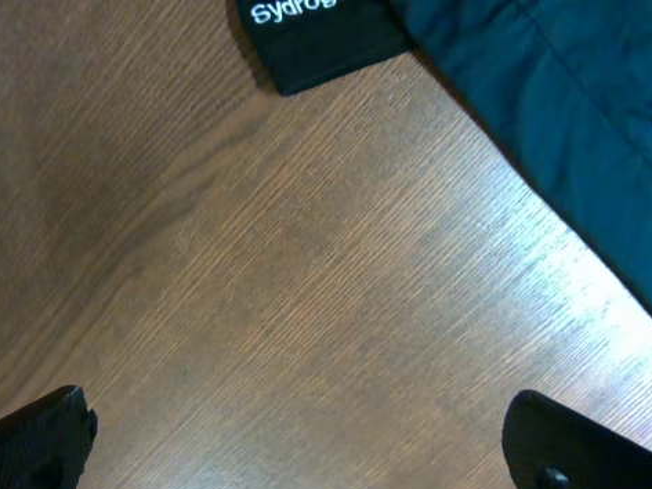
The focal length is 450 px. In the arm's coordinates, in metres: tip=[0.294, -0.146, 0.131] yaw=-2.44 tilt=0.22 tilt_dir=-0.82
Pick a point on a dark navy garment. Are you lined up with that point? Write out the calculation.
Dark navy garment: at (597, 80)
Spot straight below the gripper: (301, 257)
Offset right in the image ≈ 0.142 m
Offset up in the image ≈ 0.089 m
Image right, in the arm's axes = (cos(yaw), sin(yaw)) = (cos(-2.44), sin(-2.44)) = (-0.764, -0.645)
Image up, in the arm's axes = (-sin(yaw), cos(yaw)) = (0.645, -0.764)
Move = offset right × image right + offset up × image up = 0.142 × (-0.764, -0.645) + 0.089 × (0.645, -0.764) = (-0.051, -0.160) m
Goal = tip + move = (0.294, -0.146) + (-0.051, -0.160) = (0.243, -0.306) m
Distance to move = √((-0.051)² + (-0.160)²) = 0.168 m
Lined up (within 0.02 m)? 0.168 ≥ 0.02, so no
